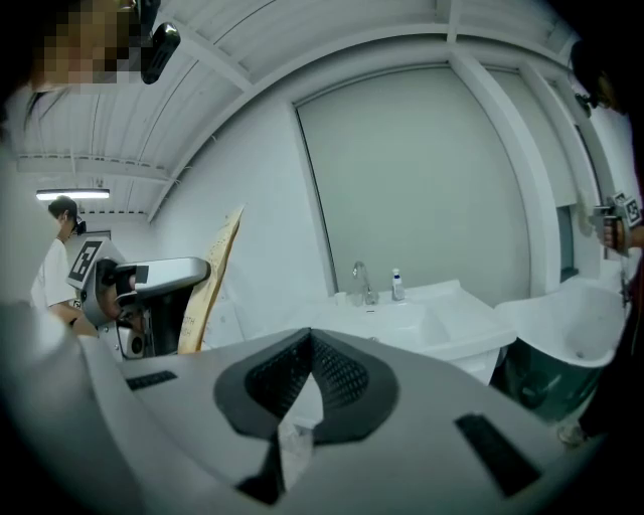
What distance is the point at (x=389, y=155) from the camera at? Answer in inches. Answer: roughly 34.9 inches
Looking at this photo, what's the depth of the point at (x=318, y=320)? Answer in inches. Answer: roughly 32.0 inches
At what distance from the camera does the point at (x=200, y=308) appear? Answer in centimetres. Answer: roughly 11.6 centimetres
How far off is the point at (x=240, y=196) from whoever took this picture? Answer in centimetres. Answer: roughly 120.3 centimetres
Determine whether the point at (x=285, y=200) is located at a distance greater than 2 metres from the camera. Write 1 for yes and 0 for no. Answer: 0
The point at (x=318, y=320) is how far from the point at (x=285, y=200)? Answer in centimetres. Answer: roughly 82.1 centimetres
